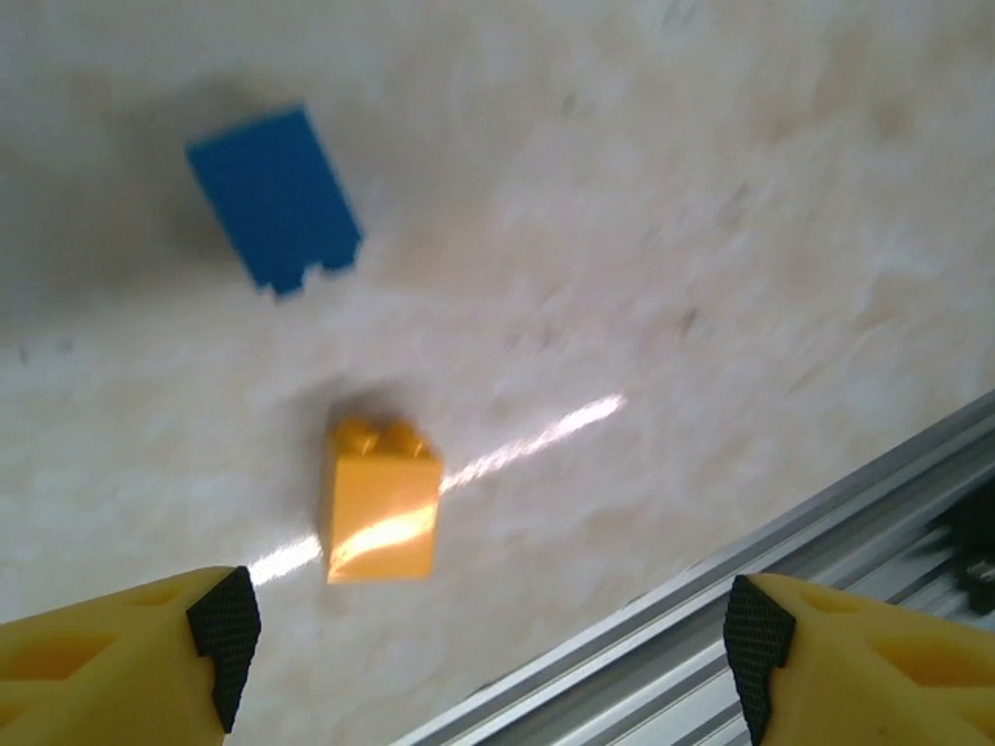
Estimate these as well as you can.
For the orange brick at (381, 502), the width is 0.03 m.
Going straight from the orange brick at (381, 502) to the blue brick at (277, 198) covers 0.09 m.
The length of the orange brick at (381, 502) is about 0.05 m.
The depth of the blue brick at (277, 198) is 0.16 m.
